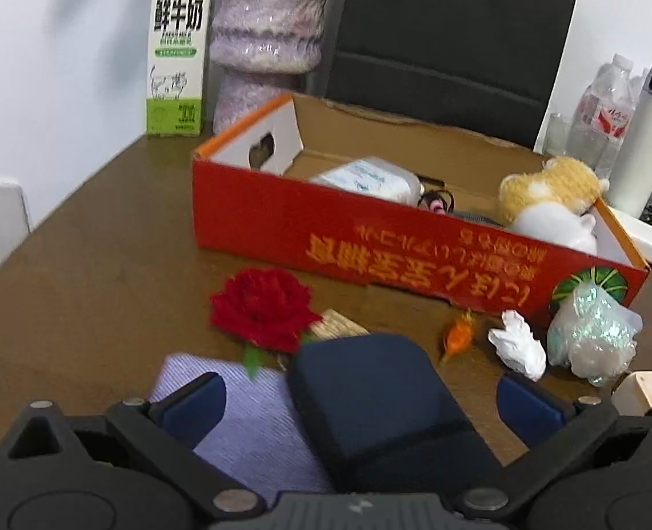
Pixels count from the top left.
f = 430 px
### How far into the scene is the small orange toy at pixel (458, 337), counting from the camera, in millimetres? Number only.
248

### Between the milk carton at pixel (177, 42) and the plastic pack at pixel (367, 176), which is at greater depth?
milk carton

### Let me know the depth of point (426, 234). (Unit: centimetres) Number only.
26

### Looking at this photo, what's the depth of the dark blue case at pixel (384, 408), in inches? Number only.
7

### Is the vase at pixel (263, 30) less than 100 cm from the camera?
yes

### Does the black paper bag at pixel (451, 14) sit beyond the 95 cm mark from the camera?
no

